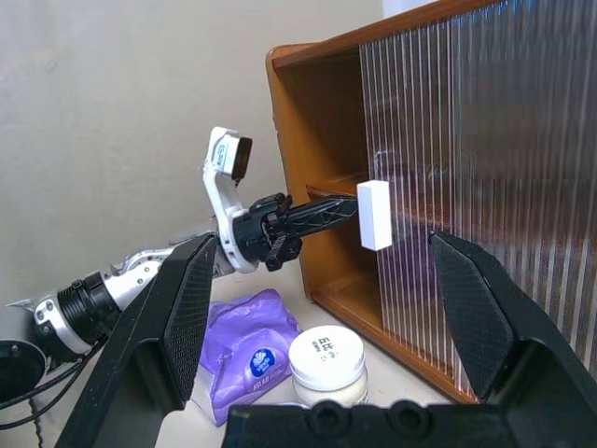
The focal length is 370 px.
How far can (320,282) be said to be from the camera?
0.447m

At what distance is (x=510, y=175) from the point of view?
0.201 m

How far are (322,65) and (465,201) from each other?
231mm

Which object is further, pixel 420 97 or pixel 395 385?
pixel 395 385

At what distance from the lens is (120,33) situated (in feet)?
2.730

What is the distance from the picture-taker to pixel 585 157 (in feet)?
0.560

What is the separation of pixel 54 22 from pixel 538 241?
962 mm

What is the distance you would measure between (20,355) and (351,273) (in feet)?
1.120

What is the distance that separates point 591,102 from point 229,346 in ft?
0.971

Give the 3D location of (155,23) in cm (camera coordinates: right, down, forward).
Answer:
(-32.6, -47.2, 86.1)

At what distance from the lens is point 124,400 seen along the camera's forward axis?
0.062m

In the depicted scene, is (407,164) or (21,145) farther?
(21,145)

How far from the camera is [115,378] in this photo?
6.1 centimetres

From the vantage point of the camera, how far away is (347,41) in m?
0.270

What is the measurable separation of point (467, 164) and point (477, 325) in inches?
6.49

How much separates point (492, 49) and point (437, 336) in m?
0.210

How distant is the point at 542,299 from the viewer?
8.11 inches

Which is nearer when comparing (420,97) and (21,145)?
(420,97)

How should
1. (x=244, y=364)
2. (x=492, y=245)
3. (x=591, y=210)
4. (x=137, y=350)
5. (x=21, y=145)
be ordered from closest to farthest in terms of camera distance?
(x=137, y=350) → (x=591, y=210) → (x=492, y=245) → (x=244, y=364) → (x=21, y=145)

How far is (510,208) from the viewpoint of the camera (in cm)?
20.6

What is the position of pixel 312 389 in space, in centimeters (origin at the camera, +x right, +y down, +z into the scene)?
(1.3, 10.9, 23.9)

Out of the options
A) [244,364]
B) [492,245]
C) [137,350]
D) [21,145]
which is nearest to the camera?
[137,350]

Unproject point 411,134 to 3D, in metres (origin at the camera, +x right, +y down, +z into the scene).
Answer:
(0.081, -0.061, 0.251)
